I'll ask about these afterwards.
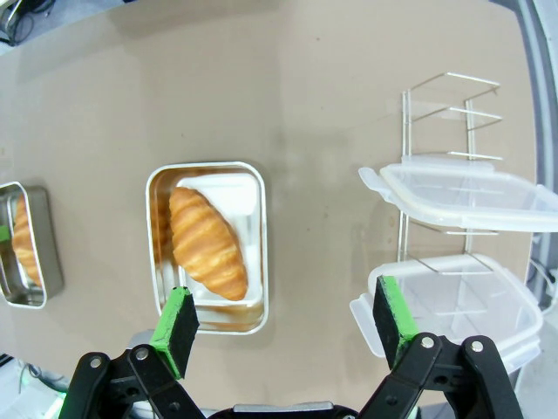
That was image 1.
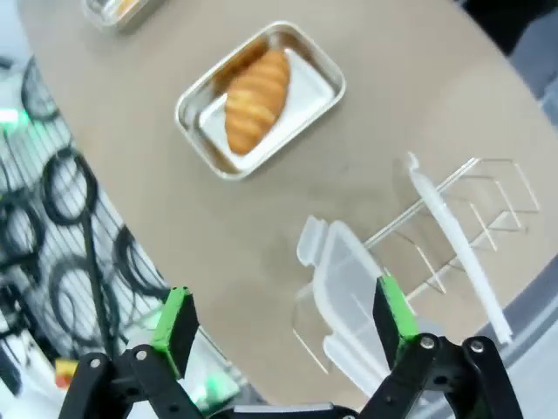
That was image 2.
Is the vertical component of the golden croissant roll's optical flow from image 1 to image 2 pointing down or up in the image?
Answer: up
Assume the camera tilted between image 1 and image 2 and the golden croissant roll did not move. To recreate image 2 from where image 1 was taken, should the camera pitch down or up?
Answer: down
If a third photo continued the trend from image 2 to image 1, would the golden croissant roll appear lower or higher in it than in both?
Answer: lower
